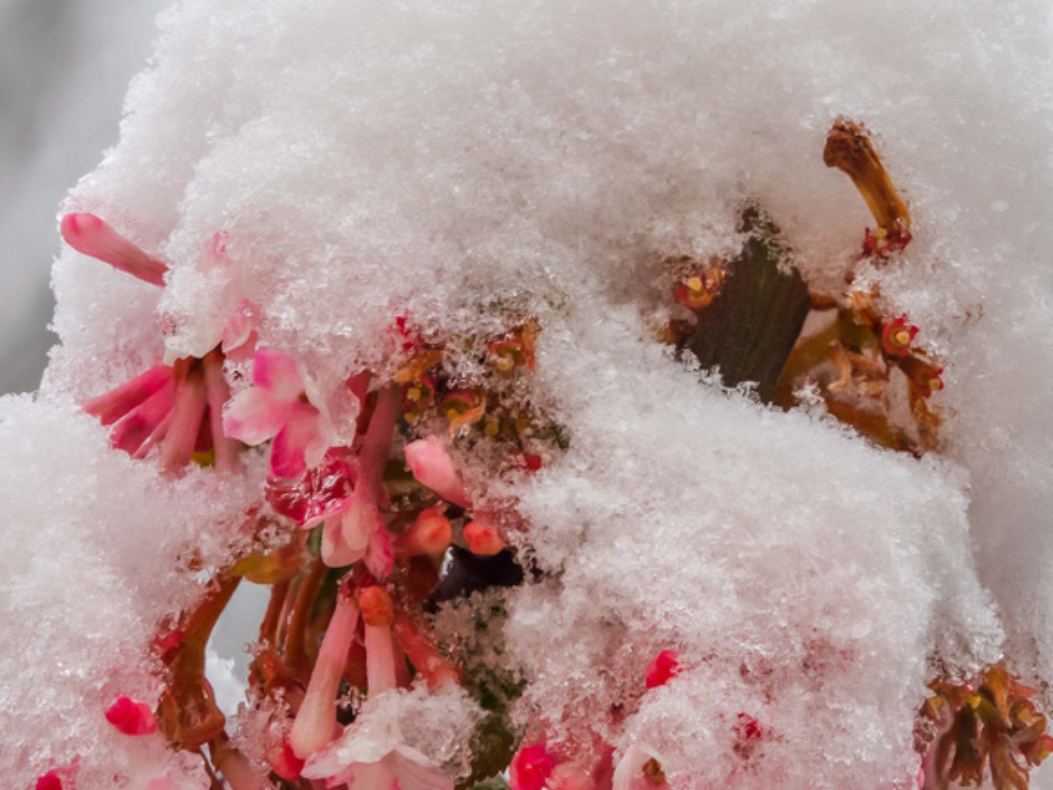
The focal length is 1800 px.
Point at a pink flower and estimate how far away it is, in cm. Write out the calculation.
Position in the image: (363, 496)
Edge pixels: (353, 564), (387, 387)
Size in pixels = sqrt((387 - 353)**2 + (564 - 387)**2) = 180 px
Real size ~ 1.0 cm
Depth = focal length * real size / size in pixels = 1800 * 1.0 / 180 = 10.0 cm
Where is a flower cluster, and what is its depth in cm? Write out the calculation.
Position in the image: (452, 727)
Edge pixels: (168, 620), (1028, 789)
Size in pixels = sqrt((1028 - 168)**2 + (789 - 620)**2) = 876 px
Real size ~ 5.0 cm
Depth = focal length * real size / size in pixels = 1800 * 5.0 / 876 = 10.3 cm
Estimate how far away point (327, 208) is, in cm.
10.4
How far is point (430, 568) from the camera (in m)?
0.104
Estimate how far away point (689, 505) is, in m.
0.101
